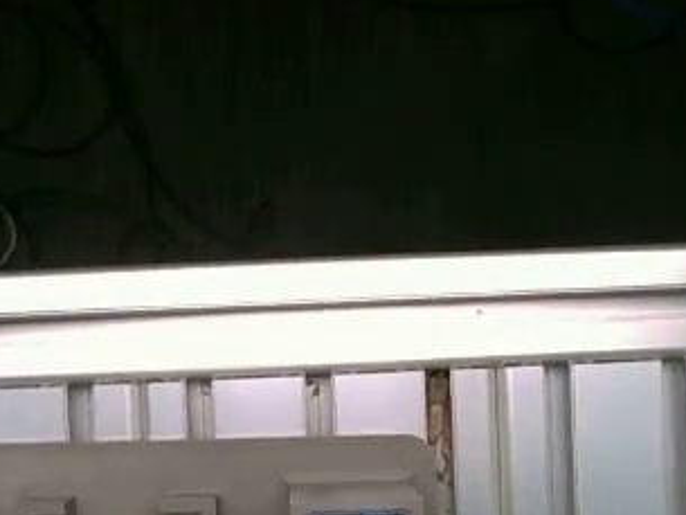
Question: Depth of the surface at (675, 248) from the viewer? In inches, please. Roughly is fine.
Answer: It's 12 in away.

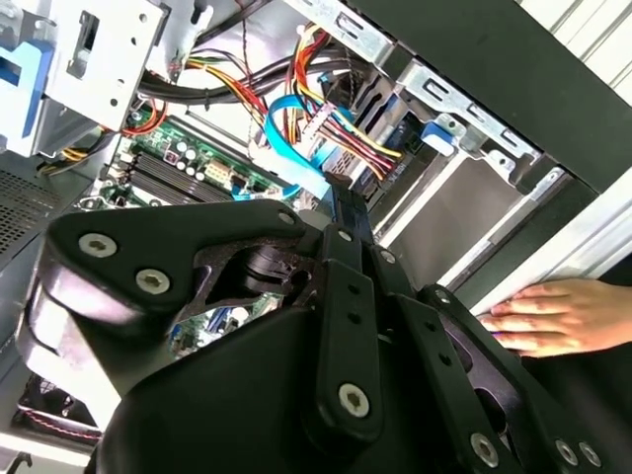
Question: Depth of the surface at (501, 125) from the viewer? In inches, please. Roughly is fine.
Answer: It's 7 in away.

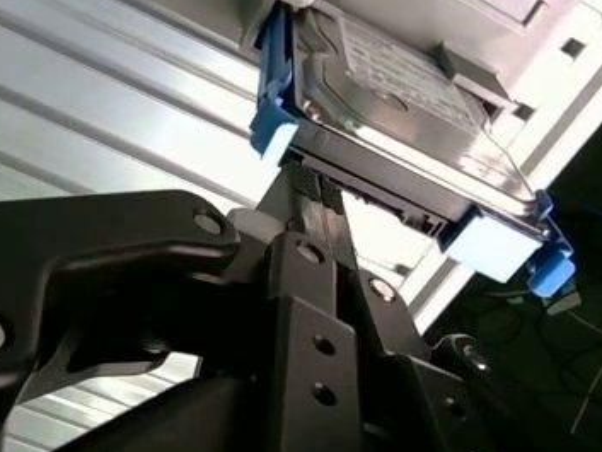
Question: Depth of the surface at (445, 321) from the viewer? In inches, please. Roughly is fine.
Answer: It's 60 in away.

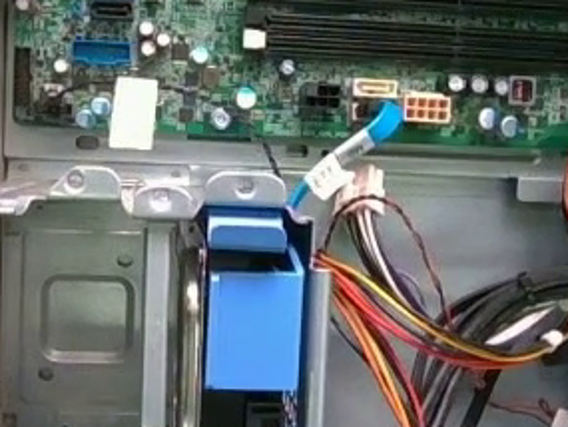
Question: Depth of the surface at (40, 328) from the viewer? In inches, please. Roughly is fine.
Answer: It's 12 in away.

